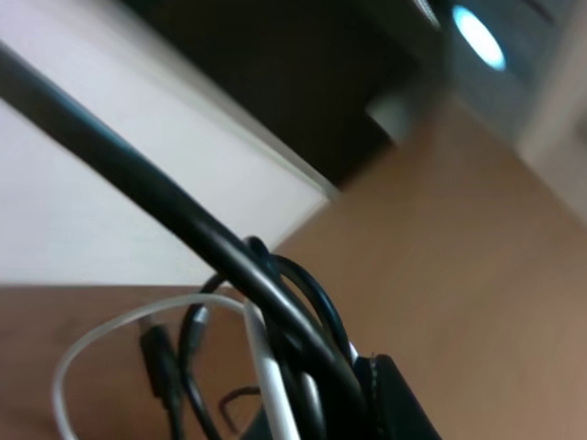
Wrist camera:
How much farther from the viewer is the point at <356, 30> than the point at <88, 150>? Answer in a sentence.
From the viewpoint, the point at <356, 30> is farther than the point at <88, 150> by approximately 1002 mm.
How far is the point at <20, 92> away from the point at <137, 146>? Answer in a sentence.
Measured in 3D, the distance from the point at <20, 92> to the point at <137, 146> is 541 mm.
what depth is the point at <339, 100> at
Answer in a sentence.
From the look of it, the point at <339, 100> is 1067 mm from the camera.
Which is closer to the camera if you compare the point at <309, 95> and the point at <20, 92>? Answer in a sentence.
Between the point at <309, 95> and the point at <20, 92>, the lens is nearest to the point at <20, 92>.
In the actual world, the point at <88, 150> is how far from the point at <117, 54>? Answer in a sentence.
The point at <117, 54> lies at a distance from the point at <88, 150> of about 452 mm.
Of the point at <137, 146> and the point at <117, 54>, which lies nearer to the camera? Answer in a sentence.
The nearer to the camera, of the point at <137, 146> and the point at <117, 54>, is the point at <117, 54>.
